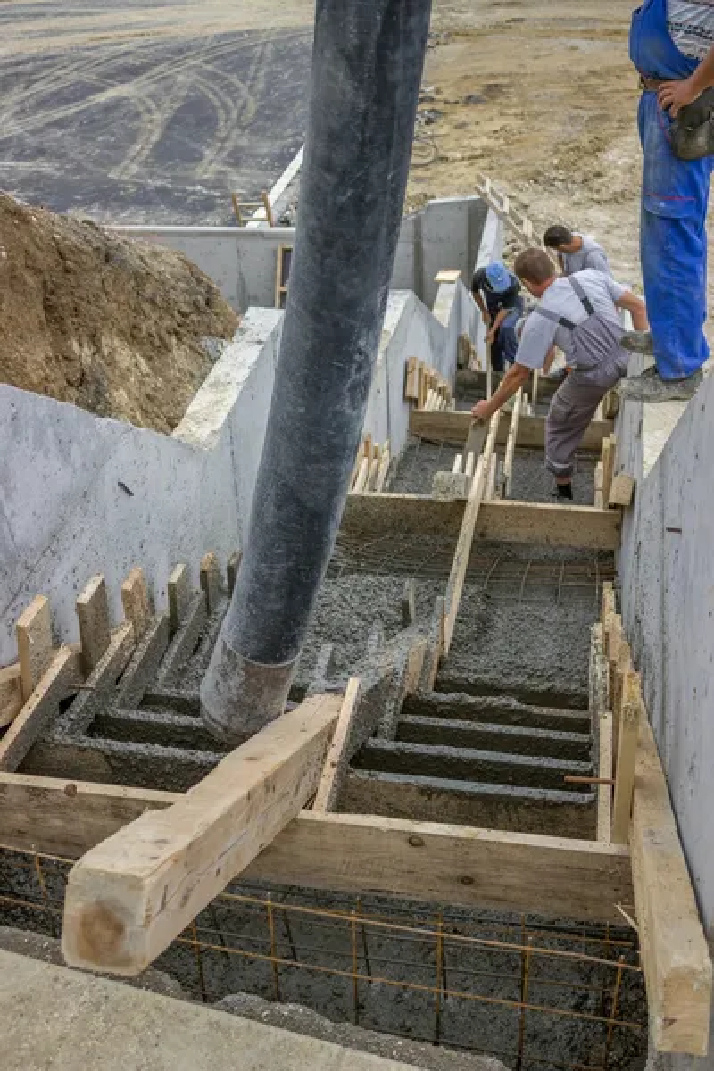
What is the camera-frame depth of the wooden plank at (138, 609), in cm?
427.7
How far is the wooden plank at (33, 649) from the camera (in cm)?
365.2
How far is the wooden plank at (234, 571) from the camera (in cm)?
562.5
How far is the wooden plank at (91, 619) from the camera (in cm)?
398.6
